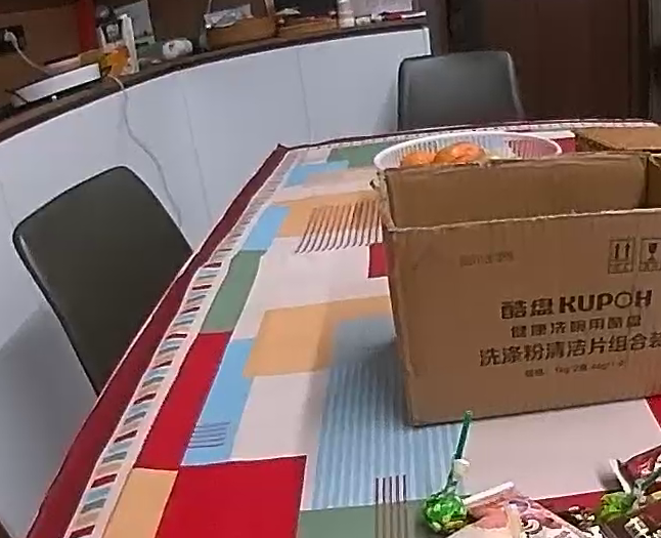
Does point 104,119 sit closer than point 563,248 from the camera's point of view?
No

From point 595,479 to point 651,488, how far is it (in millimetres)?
40

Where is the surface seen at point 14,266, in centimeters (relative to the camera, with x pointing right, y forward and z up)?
(-65.3, 118.7, 3.4)

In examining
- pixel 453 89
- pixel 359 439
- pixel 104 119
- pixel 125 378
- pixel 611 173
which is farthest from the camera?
pixel 453 89

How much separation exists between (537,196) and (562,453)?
0.22 m

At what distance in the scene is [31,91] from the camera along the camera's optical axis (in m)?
1.47

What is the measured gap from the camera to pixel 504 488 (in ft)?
1.19

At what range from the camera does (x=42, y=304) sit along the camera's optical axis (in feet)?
4.17

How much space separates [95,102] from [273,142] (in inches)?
31.94

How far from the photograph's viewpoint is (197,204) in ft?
7.44

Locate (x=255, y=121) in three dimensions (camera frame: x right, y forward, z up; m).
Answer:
(-0.285, 2.269, 0.545)

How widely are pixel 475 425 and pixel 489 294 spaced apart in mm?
104

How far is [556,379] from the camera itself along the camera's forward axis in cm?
41.1

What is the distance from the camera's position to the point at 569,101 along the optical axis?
259.3 centimetres

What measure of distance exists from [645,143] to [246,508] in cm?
67.1

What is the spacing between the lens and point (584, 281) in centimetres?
37.7

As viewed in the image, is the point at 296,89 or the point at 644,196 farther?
the point at 296,89

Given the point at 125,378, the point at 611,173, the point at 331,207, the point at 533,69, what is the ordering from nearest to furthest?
1. the point at 611,173
2. the point at 125,378
3. the point at 331,207
4. the point at 533,69

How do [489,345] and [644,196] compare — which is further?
[644,196]

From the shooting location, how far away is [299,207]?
3.257 ft

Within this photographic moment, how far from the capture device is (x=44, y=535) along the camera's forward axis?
399 millimetres

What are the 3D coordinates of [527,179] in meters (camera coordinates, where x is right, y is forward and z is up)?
(0.159, 0.501, 0.077)

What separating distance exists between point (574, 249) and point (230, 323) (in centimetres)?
38.5
